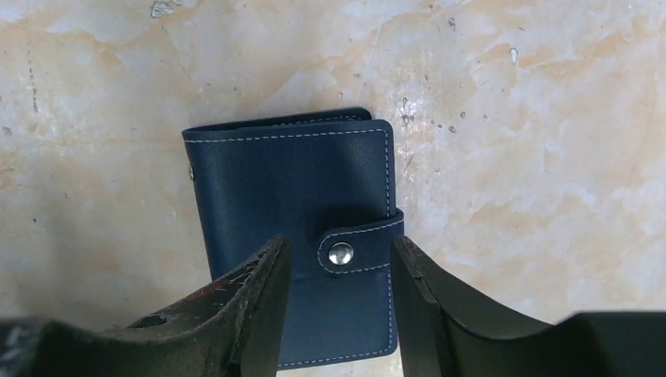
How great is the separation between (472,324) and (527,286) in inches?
5.95

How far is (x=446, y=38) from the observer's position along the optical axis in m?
0.161

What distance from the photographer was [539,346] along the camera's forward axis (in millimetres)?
41

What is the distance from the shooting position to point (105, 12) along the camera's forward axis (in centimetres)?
14.8

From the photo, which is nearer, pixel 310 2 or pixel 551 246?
pixel 310 2

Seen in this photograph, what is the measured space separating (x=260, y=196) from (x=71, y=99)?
3.11 inches

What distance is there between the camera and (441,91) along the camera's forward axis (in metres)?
0.167

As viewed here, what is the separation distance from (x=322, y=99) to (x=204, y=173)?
0.054 metres

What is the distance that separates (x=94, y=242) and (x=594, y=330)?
18.5 cm

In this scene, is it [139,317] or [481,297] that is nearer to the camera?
[481,297]

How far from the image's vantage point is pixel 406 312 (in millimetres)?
108

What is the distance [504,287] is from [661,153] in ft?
0.321

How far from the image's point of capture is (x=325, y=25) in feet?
0.511

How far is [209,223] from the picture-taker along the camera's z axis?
16.3cm

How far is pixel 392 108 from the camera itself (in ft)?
0.549

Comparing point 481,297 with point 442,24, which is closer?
point 481,297

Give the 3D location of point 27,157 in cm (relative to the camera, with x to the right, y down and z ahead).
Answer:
(-11.7, -1.2, 16.1)

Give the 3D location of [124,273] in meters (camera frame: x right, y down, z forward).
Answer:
(-0.089, 0.036, 0.177)

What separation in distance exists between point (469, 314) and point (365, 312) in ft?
0.344

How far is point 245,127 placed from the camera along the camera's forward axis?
0.158 meters

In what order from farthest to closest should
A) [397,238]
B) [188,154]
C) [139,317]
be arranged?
1. [139,317]
2. [188,154]
3. [397,238]

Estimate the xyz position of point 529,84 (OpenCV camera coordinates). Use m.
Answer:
(0.084, -0.045, 0.169)

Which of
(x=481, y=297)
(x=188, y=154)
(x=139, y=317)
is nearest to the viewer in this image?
(x=481, y=297)
